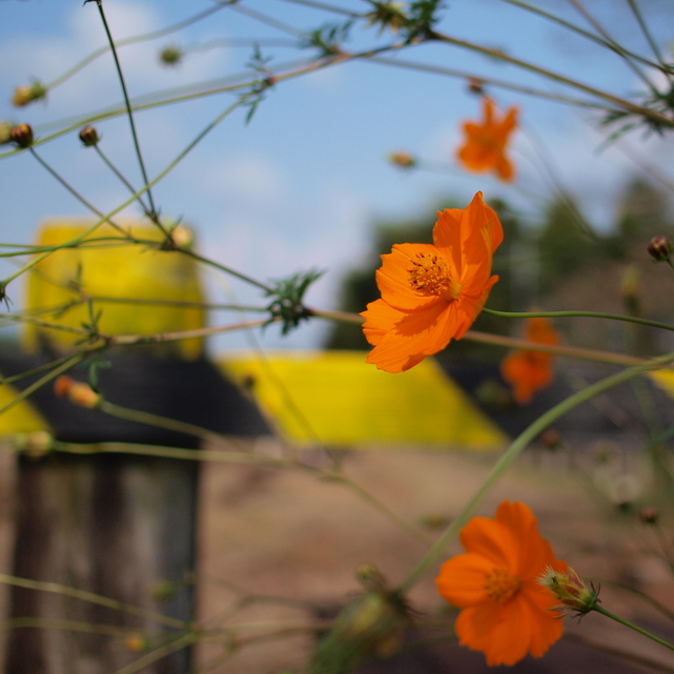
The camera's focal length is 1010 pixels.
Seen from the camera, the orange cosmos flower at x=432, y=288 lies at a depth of 28.3 centimeters.
